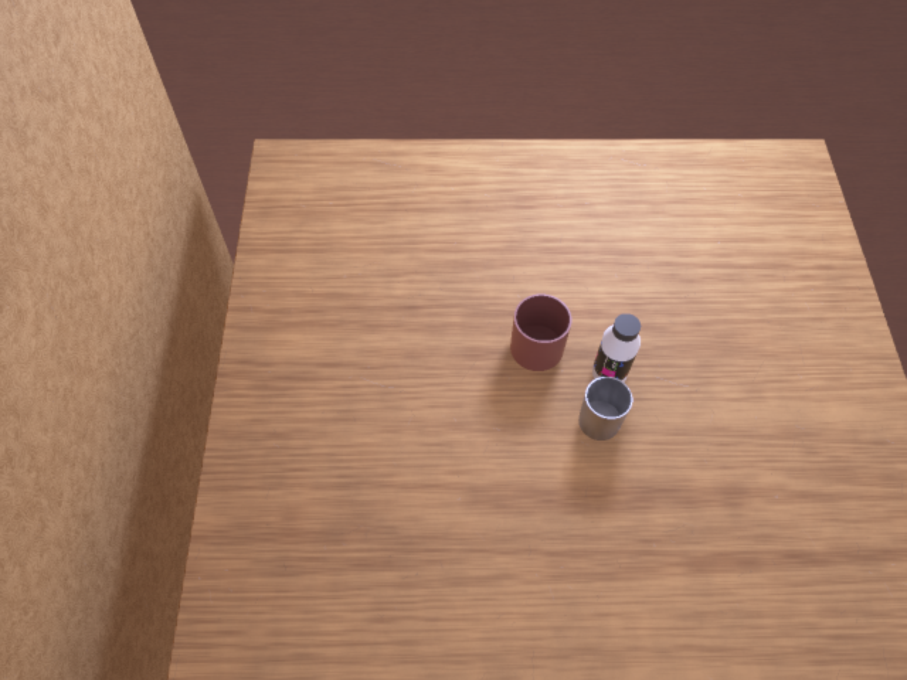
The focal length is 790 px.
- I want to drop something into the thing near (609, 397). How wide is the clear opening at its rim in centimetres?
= 5.0
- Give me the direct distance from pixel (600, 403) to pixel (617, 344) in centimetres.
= 8.9
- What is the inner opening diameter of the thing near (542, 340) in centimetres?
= 6.4
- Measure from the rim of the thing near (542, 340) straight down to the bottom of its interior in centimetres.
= 6.8
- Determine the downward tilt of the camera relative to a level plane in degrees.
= 59
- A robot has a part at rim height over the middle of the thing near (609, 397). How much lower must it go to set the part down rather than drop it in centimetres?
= 5.7
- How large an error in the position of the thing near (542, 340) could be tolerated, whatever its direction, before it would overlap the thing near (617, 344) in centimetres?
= 3.9
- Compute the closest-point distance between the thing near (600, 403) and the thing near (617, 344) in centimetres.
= 2.2
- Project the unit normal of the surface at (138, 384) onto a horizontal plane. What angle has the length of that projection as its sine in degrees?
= 90
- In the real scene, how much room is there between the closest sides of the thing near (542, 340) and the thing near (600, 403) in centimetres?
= 6.3
